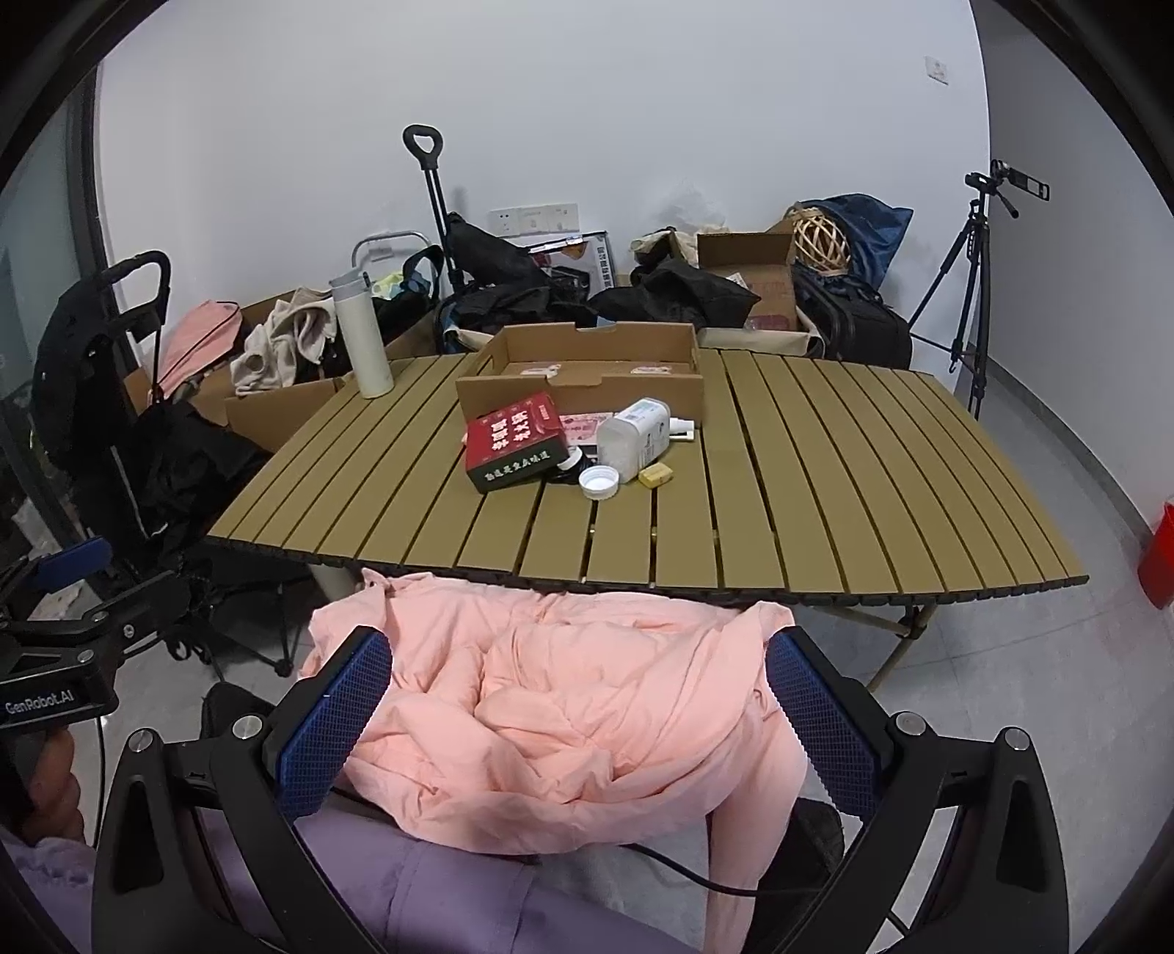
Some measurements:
Prompt: real length of the white bottle at [629, 439]? Answer in meters.
Response: 0.093

Prompt: how wide would u say the red box at [515, 442] is
Answer in meters.
Response: 0.108

Prompt: what depth is the white cap at [601, 481] at
Answer in meters.
Response: 0.453

Prompt: Estimate the camera's range to the red box at [515, 442]. Answer in meters.
Response: 0.465

Prompt: Please tell me the depth of the tall white flask at [348, 289] as seen from the camera. Answer in meters.
Response: 0.577

